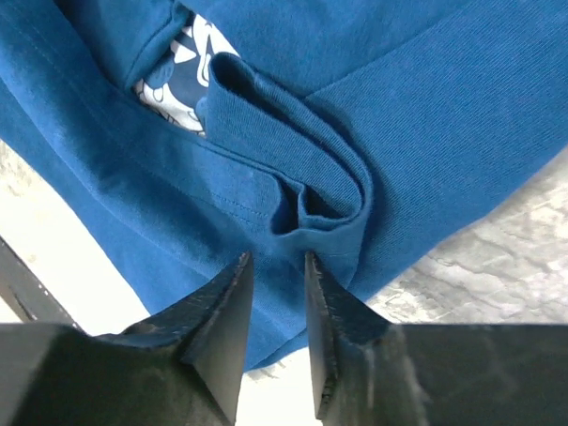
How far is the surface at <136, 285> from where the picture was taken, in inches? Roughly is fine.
9 in
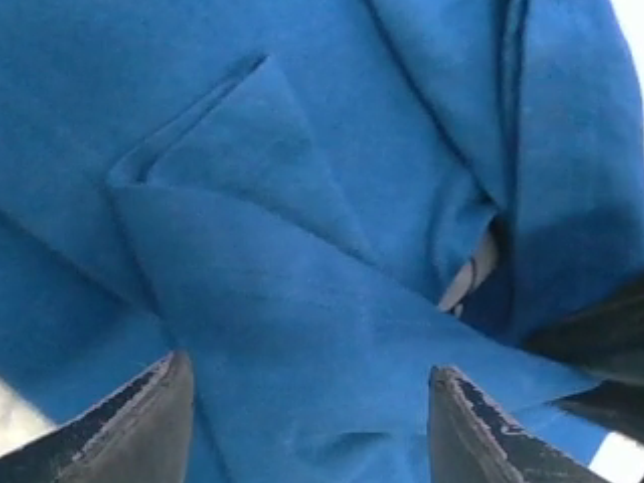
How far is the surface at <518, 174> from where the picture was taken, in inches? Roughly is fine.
10 in
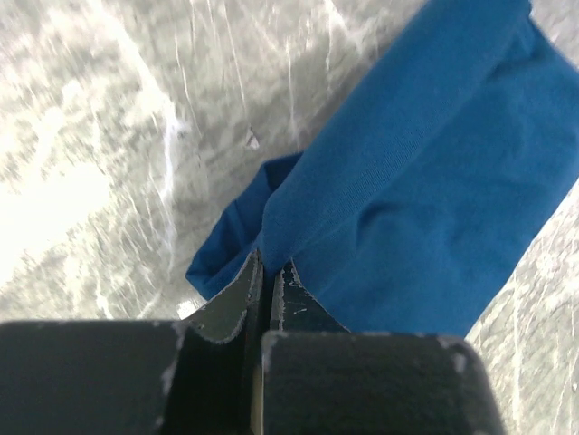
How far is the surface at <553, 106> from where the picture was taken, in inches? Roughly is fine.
10 in
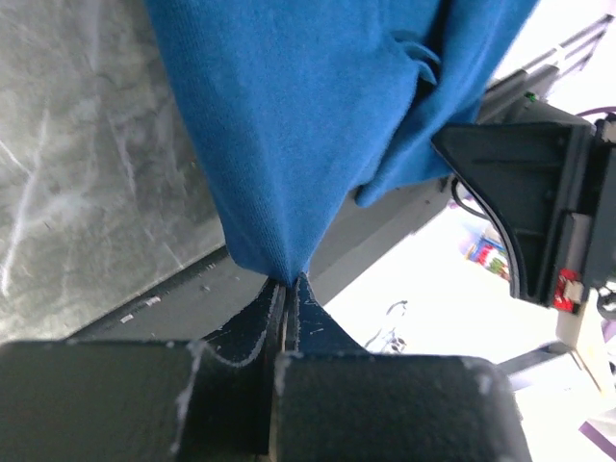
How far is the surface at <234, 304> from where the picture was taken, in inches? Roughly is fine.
7 in
